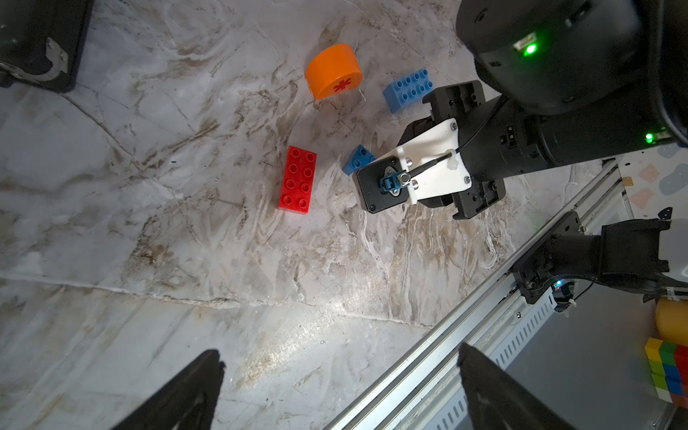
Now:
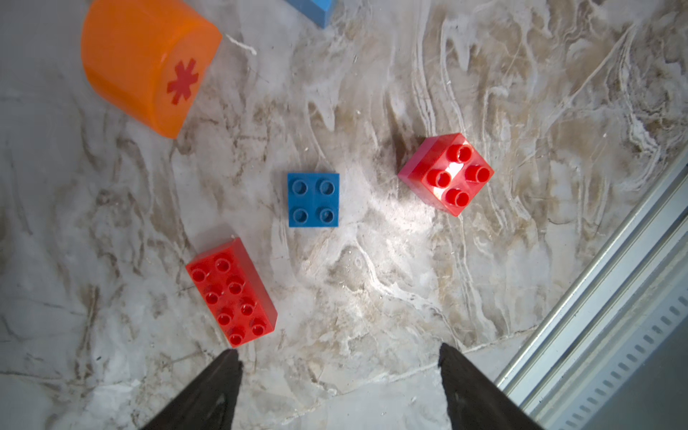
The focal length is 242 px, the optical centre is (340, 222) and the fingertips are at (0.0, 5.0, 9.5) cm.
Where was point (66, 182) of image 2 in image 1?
[253, 74]
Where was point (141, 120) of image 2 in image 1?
[309, 84]
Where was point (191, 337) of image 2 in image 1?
[243, 192]
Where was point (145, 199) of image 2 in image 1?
[282, 109]
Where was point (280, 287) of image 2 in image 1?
[314, 200]
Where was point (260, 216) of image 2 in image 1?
[328, 157]
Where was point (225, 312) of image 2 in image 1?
[294, 180]
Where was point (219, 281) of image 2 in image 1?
[302, 163]
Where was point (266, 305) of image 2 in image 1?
[308, 199]
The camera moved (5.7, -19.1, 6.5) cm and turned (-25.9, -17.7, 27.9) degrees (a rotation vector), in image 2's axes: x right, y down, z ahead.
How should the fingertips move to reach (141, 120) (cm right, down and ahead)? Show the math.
Match in image 1: (309, 84)
Lens distortion: small
With the camera's turn undone = (309, 84) rotated by (25.9, 17.7, -27.9) degrees = (264, -79)
Shift in y = -79 - 120 = -199 px
Pixels from centre = -79 - 222 = -301 px
Depth = (focal length · move down - pixels from centre · move ahead) / shift = (242 · (-19.1) - (-301) · 6.5) / (-199) = (-4622.2 - (-1956.5)) / (-199) = -2665.7 / (-199) = 13.4 cm
Right of the camera ≈ -11.0 cm
Down from the camera ≈ -5.3 cm
From the fingertips = (right, down, depth) - fingertips = (-11.0, -5.3, 13.4) - (0.0, 5.0, 9.5) = (-11.0, -10.3, 3.9) cm
If I closed now, would that point be between the fingertips? no
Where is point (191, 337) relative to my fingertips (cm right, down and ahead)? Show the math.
Match in image 1: (243, 192)
Lens distortion: small
With the camera's turn undone = (243, 192) rotated by (25.9, 17.7, -27.9) degrees = (284, 114)
Shift in y = 114 - 337 = -223 px
Pixels from centre = 114 - 222 = -108 px
Depth = (focal length · move down - pixels from centre · move ahead) / shift = (242 · (-19.1) - (-108) · 6.5) / (-223) = (-4622.2 - (-702)) / (-223) = -3920.2 / (-223) = 17.6 cm
Right of the camera ≈ -10.9 cm
Down from the camera ≈ 7.8 cm
From the fingertips = (right, down, depth) - fingertips = (-10.9, 7.8, 17.6) - (0.0, 5.0, 9.5) = (-10.9, 2.8, 8.1) cm
If I closed now, would that point be between the fingertips? no
